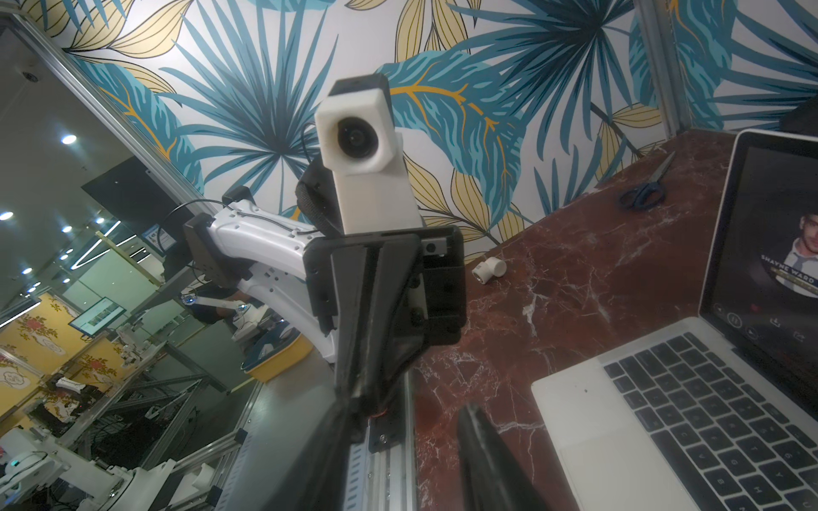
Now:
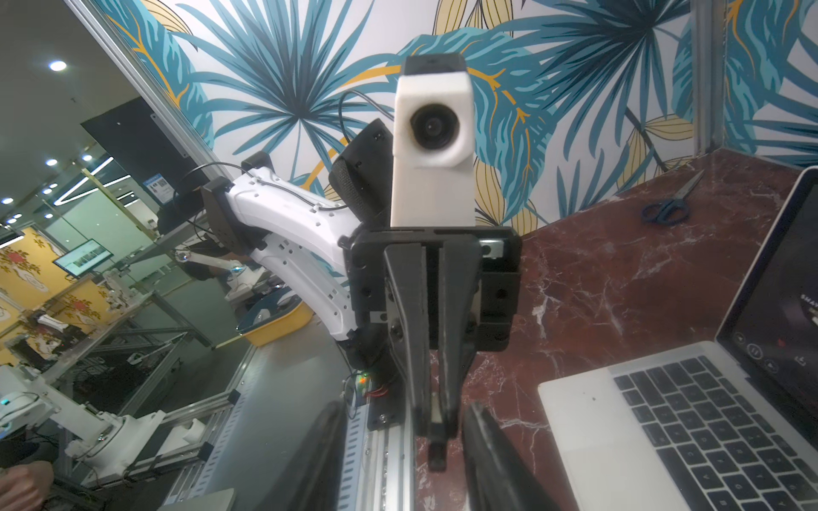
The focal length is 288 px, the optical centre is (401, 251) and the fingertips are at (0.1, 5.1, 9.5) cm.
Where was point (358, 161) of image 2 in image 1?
[316, 182]
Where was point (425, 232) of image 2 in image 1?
[372, 236]
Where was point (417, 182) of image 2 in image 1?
[355, 189]
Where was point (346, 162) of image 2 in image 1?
[306, 185]
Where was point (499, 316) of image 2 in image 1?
[449, 310]
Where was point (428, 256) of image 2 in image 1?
[369, 256]
